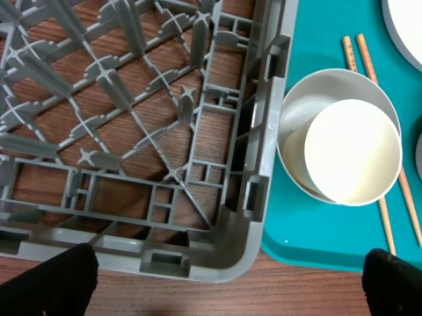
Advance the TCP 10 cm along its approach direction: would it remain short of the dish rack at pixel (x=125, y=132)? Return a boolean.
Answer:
True
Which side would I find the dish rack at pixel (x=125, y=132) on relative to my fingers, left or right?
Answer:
Left.
